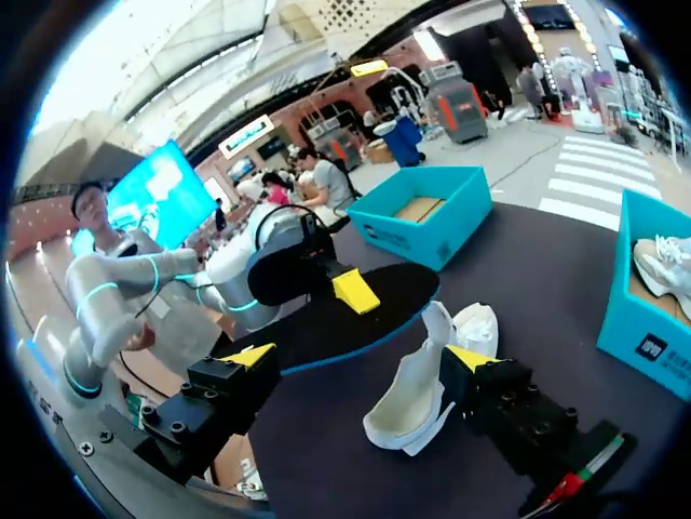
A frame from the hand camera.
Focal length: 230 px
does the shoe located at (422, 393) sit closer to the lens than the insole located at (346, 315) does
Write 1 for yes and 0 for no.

0

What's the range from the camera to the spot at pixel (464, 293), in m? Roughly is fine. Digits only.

0.45

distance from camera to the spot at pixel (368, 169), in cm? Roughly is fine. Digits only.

453

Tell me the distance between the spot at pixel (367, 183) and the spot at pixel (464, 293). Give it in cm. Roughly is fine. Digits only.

375

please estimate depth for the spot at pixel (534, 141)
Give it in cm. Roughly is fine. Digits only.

231

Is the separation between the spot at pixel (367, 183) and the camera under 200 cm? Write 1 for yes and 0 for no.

0

